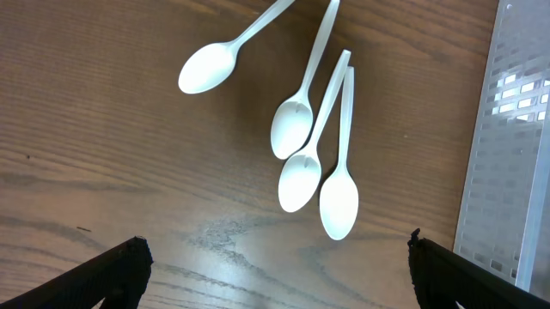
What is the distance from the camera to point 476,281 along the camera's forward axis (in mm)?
65

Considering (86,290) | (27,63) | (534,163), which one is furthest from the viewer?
(27,63)

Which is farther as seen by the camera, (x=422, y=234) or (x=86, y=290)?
(x=422, y=234)

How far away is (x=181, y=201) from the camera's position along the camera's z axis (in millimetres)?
270

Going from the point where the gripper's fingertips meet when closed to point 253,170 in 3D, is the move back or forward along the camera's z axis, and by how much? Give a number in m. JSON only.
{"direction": "forward", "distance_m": 0.179}

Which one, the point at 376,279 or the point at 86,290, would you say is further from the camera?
the point at 376,279

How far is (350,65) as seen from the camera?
281 millimetres

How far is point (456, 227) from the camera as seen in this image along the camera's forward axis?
28.3 centimetres

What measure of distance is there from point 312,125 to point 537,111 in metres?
0.182

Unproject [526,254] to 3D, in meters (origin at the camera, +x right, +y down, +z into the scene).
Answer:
(0.183, 0.073, 0.203)

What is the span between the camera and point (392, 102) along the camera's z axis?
11.11 inches

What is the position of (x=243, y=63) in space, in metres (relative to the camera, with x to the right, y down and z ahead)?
(-0.033, -0.090, 0.275)

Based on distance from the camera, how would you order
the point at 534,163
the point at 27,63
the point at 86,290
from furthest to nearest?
the point at 27,63 > the point at 534,163 > the point at 86,290

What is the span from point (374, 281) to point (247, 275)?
5.01 inches

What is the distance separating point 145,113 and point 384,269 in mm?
282

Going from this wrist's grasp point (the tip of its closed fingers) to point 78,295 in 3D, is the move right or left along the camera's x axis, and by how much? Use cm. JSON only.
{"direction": "left", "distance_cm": 4.4}

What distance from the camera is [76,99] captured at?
10.52 inches

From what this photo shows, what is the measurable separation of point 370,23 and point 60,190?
347 millimetres

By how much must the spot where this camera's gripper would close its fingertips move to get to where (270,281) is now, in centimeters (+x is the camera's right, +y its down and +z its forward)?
(-0.6, 9.1, 17.8)

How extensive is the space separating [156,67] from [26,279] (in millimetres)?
237

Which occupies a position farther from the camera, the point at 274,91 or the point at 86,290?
the point at 274,91

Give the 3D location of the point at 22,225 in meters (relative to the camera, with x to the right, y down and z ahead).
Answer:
(-0.242, 0.067, 0.263)

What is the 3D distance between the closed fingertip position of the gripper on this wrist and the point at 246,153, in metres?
0.184

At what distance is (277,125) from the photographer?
10.71 inches

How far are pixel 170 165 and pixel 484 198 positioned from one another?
0.972 feet

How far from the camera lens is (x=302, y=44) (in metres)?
0.279

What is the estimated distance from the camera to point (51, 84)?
0.266 meters
